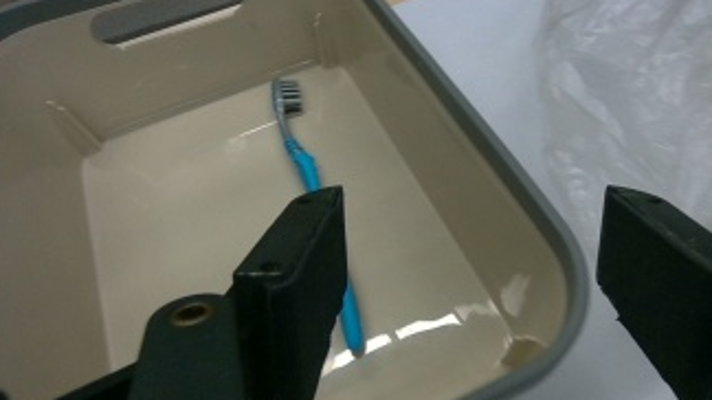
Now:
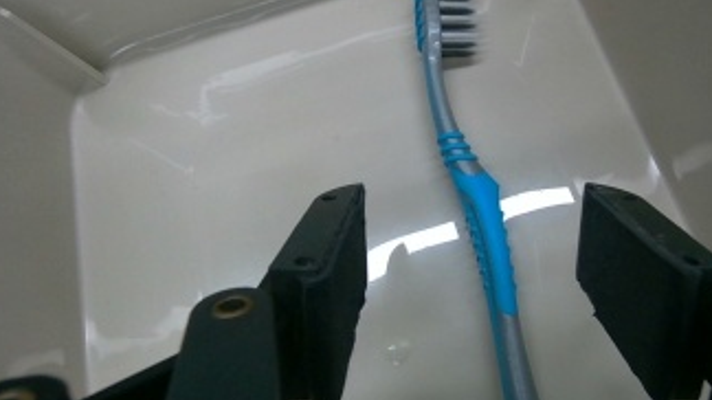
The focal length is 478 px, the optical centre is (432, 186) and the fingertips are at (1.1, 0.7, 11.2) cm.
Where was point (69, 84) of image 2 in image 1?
[83, 150]
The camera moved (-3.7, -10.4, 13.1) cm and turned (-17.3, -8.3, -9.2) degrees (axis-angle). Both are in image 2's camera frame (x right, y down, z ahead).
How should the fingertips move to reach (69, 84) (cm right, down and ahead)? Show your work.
In image 1: (83, 150)
Lens distortion: small
Corrected for the turn = (83, 150) rotated by (17.3, 8.3, 9.2) degrees = (177, -44)
Shift in y = -44 − 84 = -128 px
Pixels from centre = -44 − 186 = -230 px
Depth = (focal length × move down − pixels from centre × move ahead) / shift = (478 × (-10.4) − (-230) × 13.1) / (-128) = (-4971.2 − (-3013)) / (-128) = -1958.2 / (-128) = 15.3 cm
Right of the camera ≈ -11.8 cm
Down from the camera ≈ -3.3 cm
Offset = (right, down, depth) − fingertips = (-11.8, -3.3, 15.3) − (1.1, 0.7, 11.2) = (-12.9, -4.0, 4.1) cm
Is that point where the fingertips would close? no
